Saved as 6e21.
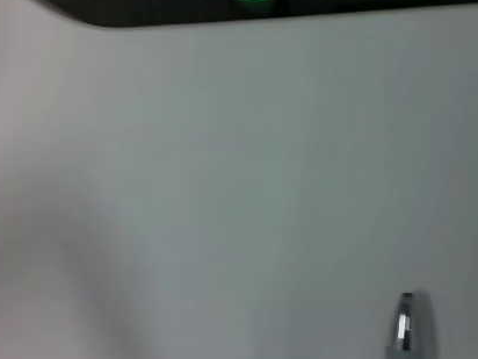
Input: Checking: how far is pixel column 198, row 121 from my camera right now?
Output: 0.233 m.
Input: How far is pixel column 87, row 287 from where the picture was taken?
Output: 0.246 m.
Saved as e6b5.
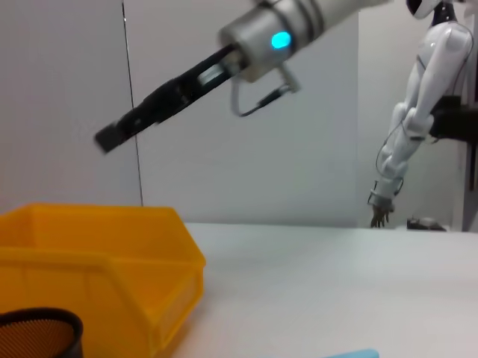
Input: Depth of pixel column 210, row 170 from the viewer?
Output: 0.840 m.
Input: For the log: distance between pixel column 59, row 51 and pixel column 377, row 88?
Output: 1.788 m.
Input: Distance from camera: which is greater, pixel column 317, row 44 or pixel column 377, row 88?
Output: Pixel column 377, row 88.
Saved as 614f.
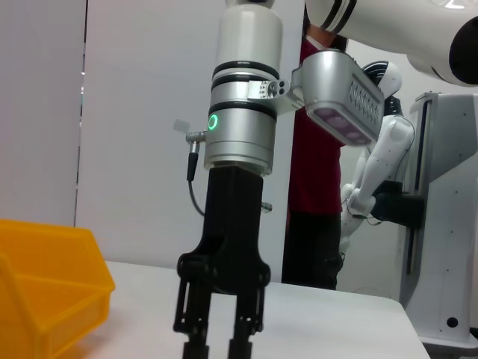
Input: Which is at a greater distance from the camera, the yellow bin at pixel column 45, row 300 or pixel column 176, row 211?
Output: Pixel column 176, row 211.
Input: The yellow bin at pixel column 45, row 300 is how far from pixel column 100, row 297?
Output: 0.078 m.
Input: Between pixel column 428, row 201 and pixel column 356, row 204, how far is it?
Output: 0.293 m.
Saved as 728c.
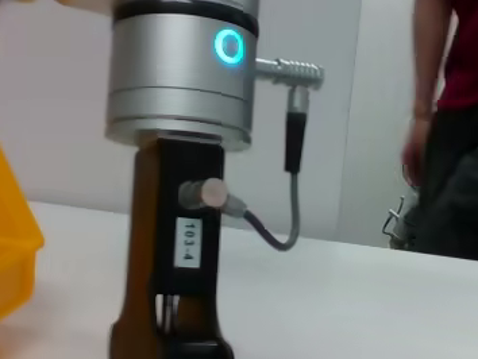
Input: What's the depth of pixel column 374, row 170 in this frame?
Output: 2.417 m.
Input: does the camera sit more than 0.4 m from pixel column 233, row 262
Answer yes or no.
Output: Yes.
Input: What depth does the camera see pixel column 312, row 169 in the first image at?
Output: 0.229 m.
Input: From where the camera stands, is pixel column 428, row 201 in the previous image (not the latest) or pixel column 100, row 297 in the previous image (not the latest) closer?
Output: Pixel column 100, row 297 in the previous image (not the latest).
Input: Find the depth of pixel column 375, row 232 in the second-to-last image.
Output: 2.366 m.
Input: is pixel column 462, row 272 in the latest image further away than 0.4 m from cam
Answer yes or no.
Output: Yes.
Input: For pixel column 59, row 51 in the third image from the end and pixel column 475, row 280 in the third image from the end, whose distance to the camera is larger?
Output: Pixel column 59, row 51 in the third image from the end.
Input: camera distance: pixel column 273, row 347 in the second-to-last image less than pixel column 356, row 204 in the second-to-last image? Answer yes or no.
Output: Yes.
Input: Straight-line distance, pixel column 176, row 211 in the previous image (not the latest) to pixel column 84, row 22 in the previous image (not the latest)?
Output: 0.384 m.
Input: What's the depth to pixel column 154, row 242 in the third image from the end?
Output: 0.510 m.
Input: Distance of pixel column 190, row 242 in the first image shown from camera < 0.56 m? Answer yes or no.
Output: Yes.
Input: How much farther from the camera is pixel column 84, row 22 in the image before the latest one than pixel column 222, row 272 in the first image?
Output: 0.603 m.
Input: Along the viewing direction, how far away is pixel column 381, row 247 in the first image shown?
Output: 0.228 m.
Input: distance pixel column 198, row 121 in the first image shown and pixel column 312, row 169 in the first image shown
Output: 0.041 m.
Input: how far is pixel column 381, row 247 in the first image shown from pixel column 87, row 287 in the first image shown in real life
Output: 0.101 m.
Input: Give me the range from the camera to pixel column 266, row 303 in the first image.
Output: 0.236 m.
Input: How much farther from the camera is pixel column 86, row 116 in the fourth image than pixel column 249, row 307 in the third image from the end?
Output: 0.322 m.
